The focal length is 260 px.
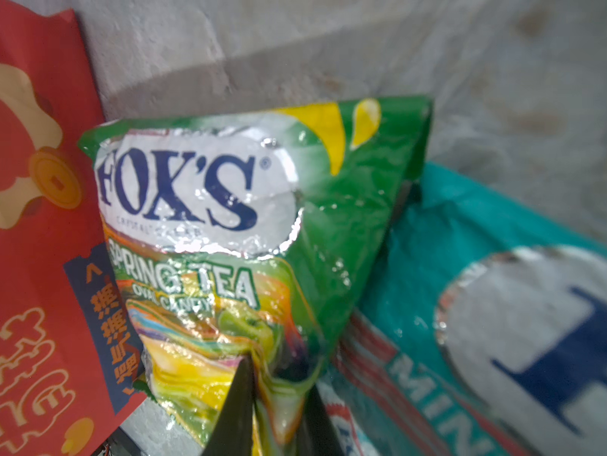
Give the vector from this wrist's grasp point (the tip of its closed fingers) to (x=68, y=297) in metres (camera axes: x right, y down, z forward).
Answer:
(-0.090, -0.022, 0.007)

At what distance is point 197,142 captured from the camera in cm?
6.0

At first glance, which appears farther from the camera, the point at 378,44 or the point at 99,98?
the point at 99,98

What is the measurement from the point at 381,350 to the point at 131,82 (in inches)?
5.37

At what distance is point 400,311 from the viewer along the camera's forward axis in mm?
66

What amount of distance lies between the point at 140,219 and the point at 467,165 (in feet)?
0.29

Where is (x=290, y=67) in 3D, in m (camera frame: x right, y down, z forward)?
(-0.004, -0.044, 0.076)

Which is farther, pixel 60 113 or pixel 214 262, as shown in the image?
pixel 60 113

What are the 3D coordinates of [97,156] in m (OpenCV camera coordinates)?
(-0.069, -0.022, 0.077)

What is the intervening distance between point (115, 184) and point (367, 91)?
0.253 ft

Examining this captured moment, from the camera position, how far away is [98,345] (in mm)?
117

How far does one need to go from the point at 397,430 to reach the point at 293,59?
0.10 m

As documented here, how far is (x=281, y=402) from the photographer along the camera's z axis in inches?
2.72

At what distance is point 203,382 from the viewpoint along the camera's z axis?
0.300 feet

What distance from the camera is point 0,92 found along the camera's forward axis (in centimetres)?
7.6

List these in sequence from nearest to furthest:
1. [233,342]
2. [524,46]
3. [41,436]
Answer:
1. [524,46]
2. [233,342]
3. [41,436]

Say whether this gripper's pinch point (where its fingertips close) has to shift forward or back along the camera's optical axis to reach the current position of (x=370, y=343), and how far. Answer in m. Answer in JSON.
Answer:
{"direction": "back", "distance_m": 0.020}

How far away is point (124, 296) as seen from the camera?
0.09 metres

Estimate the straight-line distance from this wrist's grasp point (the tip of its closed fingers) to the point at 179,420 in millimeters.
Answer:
55

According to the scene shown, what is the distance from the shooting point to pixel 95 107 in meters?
0.11

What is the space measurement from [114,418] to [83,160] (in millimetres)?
137

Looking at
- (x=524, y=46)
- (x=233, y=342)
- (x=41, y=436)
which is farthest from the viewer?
(x=41, y=436)

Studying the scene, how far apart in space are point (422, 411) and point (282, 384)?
0.04 meters

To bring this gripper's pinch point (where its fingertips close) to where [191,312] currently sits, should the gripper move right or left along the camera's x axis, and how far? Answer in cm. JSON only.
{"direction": "left", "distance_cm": 2.3}

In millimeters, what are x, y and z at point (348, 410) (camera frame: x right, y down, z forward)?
(14, 57, 88)

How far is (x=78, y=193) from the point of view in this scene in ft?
0.33

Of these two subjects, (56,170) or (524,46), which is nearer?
(524,46)
